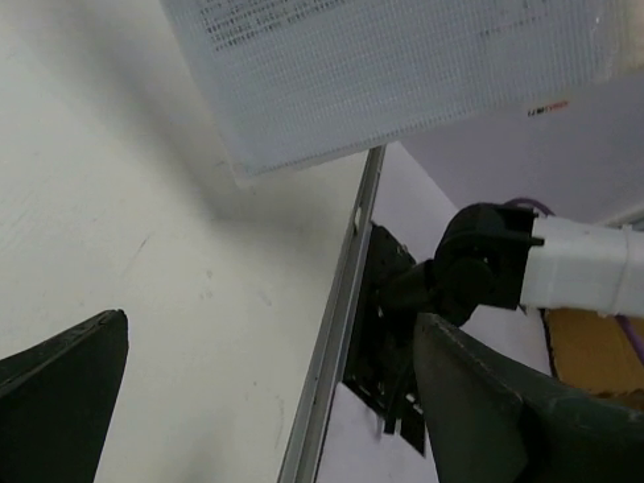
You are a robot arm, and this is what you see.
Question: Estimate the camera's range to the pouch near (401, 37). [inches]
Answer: 10.7 in.

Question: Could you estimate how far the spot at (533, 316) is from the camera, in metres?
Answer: 0.829 m.

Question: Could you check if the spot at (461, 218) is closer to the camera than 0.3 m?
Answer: No.

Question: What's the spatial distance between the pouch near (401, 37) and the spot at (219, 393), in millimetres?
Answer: 231 mm.

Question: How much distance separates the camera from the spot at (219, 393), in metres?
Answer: 0.320 m.

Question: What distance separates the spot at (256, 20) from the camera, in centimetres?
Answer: 27.9 cm.

